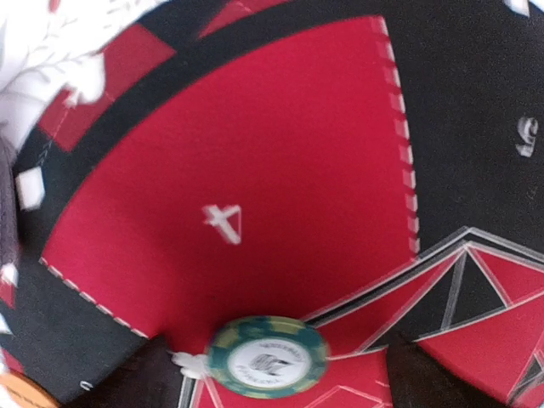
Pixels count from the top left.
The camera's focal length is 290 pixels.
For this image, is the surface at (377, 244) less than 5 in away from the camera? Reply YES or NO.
YES

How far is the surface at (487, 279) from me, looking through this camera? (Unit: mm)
96 mm

